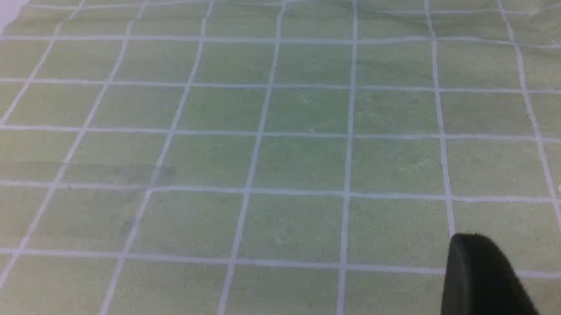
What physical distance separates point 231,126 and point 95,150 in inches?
3.04

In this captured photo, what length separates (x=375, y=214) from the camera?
0.284 m

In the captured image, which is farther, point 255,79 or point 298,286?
point 255,79

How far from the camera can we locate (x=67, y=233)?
29.5 centimetres

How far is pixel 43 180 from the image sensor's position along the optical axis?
32.3 centimetres

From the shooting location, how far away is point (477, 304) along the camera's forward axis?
0.298 ft

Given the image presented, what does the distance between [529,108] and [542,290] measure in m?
0.121

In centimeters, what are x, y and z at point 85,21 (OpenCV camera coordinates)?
(-14.3, -10.0, 43.4)

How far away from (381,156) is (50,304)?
17.4cm

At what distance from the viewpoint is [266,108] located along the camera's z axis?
348 mm

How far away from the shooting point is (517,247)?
0.263 meters

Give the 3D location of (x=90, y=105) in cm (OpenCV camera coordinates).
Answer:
(-11.6, -3.2, 36.4)

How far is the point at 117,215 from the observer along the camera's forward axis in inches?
11.80

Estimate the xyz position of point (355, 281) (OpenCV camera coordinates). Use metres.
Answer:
(0.033, 0.055, 0.259)

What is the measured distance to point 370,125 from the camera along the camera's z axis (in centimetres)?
32.9

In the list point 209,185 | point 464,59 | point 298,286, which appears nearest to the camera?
point 298,286

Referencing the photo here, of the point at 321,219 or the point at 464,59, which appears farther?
the point at 464,59

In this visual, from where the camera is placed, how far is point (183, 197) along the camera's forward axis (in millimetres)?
304

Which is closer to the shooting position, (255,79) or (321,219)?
(321,219)

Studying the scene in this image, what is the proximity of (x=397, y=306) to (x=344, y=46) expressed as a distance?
0.195 m

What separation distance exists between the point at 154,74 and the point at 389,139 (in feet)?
0.527

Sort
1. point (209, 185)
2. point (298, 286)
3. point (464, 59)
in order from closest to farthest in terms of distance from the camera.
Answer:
point (298, 286) < point (209, 185) < point (464, 59)

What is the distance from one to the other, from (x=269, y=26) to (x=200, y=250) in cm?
19.2
